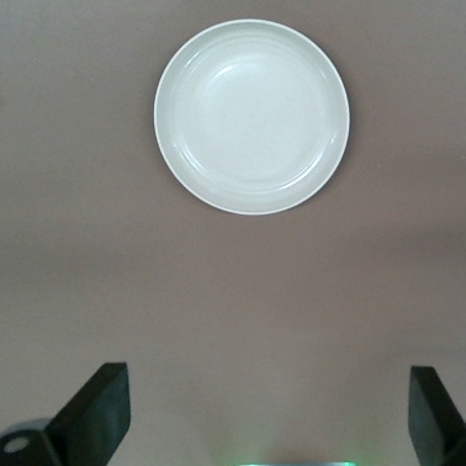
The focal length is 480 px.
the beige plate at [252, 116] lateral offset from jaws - 4 centimetres to the left
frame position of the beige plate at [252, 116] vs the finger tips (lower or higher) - higher
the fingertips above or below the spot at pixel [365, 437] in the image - above
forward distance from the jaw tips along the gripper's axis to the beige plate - 36 centimetres
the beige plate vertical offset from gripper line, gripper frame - 11 centimetres up
